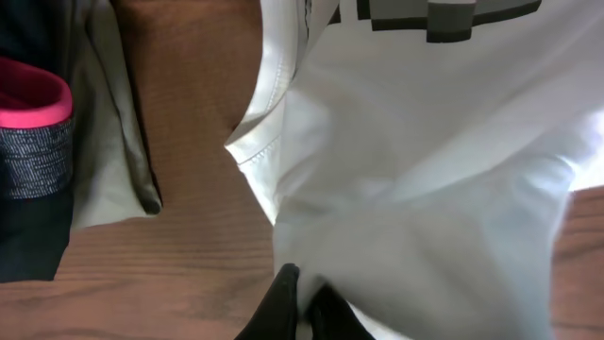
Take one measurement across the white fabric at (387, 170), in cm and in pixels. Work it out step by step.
Real size ≈ 19.8 cm
Edge pixels: (241, 170), (581, 170)
Size in the image = 581 - 241 = 340 px
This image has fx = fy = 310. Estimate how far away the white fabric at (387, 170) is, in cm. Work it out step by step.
Distance from the camera = focal length * real size / size in the image = 310 * 19.8 / 340 = 18.1 cm
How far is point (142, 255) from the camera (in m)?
0.255
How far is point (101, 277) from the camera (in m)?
0.271
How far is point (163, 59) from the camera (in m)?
0.197
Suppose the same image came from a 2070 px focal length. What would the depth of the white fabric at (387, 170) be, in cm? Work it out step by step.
Distance from the camera = focal length * real size / size in the image = 2070 * 19.8 / 340 = 120.5 cm
